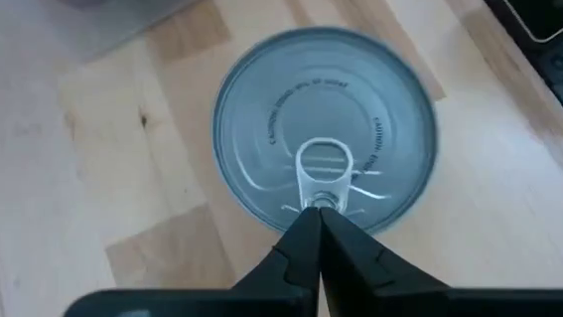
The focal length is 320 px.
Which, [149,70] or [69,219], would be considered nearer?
[69,219]

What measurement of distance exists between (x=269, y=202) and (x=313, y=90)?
2.04 inches

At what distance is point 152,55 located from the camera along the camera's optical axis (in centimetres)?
16.5

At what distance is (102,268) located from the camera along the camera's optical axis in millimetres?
137

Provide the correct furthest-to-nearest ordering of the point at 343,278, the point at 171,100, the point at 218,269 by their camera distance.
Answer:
the point at 171,100 → the point at 218,269 → the point at 343,278

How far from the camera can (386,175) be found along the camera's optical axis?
0.450 ft

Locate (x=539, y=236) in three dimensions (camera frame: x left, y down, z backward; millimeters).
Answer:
(-122, 36, -145)

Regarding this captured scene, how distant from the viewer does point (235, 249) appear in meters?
0.140

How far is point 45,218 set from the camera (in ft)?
0.468

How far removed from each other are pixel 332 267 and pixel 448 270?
86 millimetres

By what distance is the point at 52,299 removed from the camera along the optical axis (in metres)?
0.134

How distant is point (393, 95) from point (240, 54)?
80 millimetres

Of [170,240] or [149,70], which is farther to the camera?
[149,70]

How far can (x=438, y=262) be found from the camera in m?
0.141

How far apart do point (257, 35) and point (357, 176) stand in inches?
3.62

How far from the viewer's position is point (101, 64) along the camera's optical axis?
0.536 ft

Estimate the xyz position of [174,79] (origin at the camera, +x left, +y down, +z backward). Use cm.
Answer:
(5.3, -3.9, -16.2)
